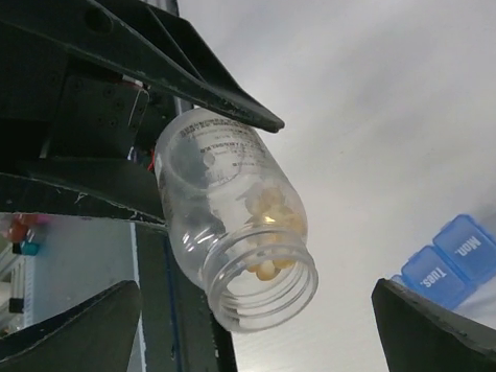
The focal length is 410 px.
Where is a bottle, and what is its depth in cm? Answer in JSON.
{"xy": [235, 213], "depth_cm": 13.4}
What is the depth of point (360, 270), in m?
0.321
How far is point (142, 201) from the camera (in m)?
0.187
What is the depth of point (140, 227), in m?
0.543
